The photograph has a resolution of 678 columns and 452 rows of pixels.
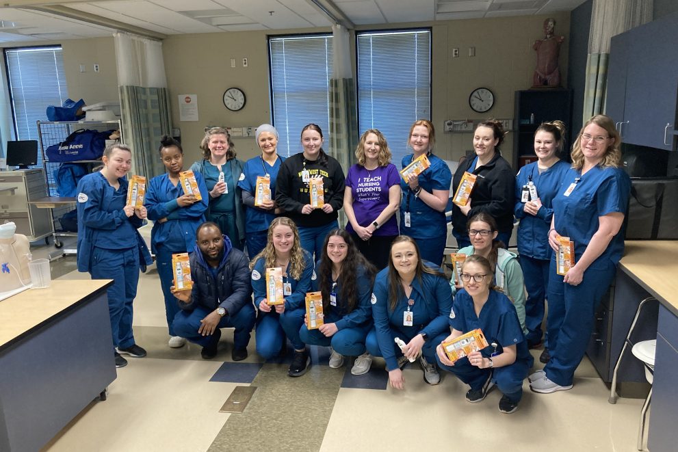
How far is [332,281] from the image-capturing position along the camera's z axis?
10.3 ft

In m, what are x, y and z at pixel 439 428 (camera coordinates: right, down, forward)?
(0.50, 1.01, 2.58)

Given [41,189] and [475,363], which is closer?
[475,363]

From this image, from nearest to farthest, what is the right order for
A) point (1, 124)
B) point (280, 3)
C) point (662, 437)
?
point (662, 437), point (280, 3), point (1, 124)

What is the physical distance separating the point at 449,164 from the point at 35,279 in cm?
408

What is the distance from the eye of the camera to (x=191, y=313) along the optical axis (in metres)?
3.28

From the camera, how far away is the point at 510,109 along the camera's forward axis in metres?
6.45

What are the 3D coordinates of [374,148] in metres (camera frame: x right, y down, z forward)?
(0.23, -0.51, 3.41)

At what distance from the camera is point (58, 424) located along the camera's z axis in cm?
248

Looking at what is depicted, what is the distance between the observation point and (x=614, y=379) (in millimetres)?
2713

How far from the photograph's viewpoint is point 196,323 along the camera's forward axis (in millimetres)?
3232

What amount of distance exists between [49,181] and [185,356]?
5.61 meters

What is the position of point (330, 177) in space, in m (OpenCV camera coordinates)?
(-0.06, -0.33, 3.58)

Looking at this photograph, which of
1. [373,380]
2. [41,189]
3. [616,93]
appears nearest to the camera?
[373,380]

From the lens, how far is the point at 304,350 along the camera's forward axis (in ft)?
10.7

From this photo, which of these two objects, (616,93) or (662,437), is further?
(616,93)

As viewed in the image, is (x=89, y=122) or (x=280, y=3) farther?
(x=89, y=122)

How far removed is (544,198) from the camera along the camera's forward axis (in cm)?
303

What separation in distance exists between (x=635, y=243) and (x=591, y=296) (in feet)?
1.86

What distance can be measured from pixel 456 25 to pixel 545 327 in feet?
13.7

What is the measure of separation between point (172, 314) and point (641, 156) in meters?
3.56

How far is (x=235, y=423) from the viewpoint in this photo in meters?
2.67

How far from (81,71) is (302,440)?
6.66 m
